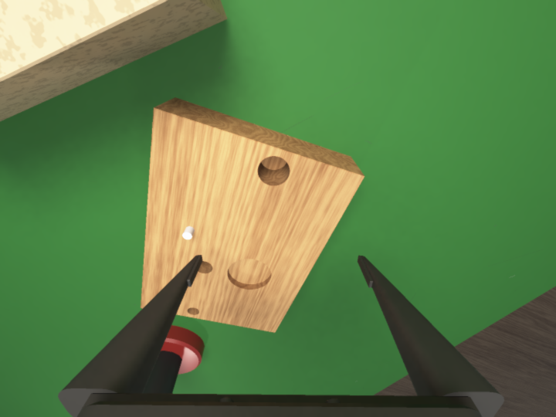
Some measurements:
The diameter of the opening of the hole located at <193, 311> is 1 cm.
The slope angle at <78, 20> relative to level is 0°.
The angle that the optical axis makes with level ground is 57°.
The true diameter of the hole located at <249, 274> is 4 cm.
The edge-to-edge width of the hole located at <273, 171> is 2 cm.
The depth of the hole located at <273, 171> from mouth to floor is 3 cm.
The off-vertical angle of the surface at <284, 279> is 90°.
